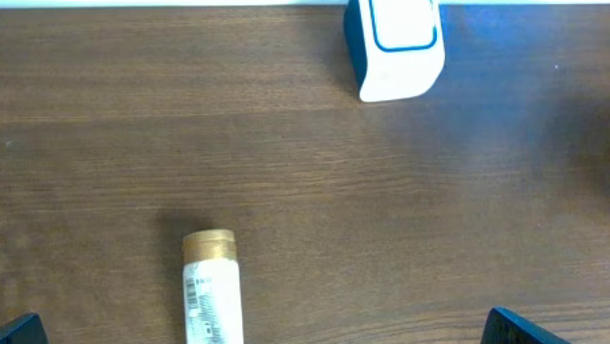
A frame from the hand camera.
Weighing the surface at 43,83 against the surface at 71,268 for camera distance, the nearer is the surface at 71,268.
